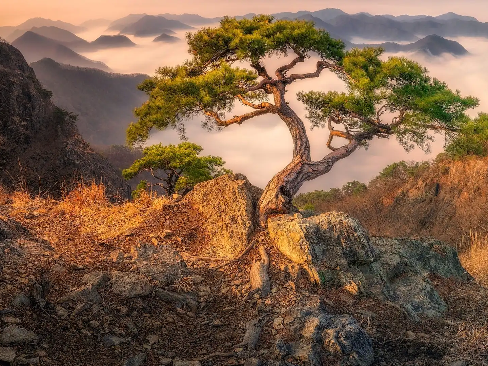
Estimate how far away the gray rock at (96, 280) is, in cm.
450.4
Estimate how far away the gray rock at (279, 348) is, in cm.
389.6
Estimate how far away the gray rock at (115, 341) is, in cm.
377.0
